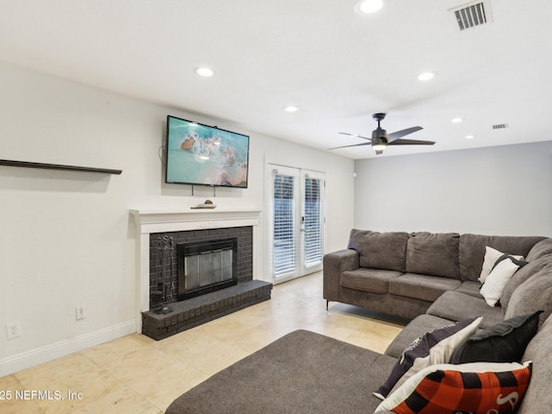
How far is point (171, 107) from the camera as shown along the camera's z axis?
359 centimetres

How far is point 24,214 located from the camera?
262 centimetres

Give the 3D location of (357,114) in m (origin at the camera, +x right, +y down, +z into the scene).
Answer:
(1.02, -1.15, 3.79)

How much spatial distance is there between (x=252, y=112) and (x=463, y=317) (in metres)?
3.02

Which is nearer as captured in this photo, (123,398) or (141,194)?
(123,398)

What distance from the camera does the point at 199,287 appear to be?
3800mm

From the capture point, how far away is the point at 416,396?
949 mm

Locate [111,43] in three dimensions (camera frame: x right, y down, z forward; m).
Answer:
(-1.15, -1.15, 2.19)

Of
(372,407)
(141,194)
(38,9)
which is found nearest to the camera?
(372,407)

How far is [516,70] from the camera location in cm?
246

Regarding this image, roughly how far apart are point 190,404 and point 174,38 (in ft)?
7.11

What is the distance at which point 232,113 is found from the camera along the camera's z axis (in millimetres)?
3821

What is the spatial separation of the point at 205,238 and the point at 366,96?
2.51 m

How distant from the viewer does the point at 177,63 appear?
98.1 inches

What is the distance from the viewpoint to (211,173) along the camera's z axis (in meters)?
3.92

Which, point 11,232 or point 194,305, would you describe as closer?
point 11,232

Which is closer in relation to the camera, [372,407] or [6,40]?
[372,407]

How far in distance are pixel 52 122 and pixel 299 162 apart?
12.1 ft

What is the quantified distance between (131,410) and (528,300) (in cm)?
248

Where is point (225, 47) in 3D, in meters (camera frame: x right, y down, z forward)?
(-0.36, -1.15, 2.23)

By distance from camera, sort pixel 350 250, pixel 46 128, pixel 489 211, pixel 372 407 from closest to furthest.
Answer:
pixel 372 407 → pixel 46 128 → pixel 350 250 → pixel 489 211

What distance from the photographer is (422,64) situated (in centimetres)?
240

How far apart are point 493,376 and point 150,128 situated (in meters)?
3.55
